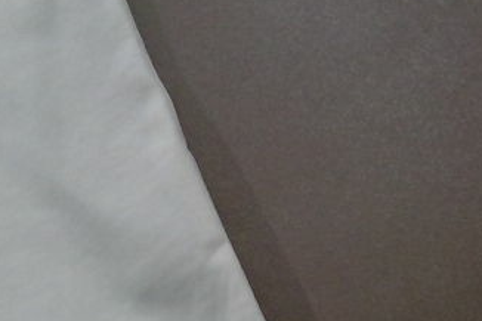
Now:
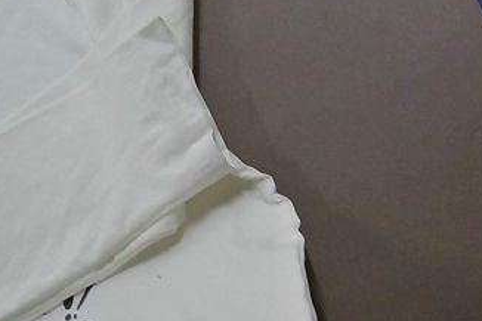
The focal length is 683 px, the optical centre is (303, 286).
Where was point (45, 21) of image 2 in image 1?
out of view
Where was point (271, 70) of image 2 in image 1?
out of view
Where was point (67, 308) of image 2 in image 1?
out of view
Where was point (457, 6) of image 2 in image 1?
out of view
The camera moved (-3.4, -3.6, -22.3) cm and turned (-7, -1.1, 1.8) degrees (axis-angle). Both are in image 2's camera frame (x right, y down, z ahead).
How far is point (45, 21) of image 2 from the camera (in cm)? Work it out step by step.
Same point in image 1: out of view, so can't triangulate
Depth by eye ≈ 48.6 cm
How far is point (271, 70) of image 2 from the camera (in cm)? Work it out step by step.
Same point in image 1: out of view, so can't triangulate
Depth by eye ≈ 45.3 cm
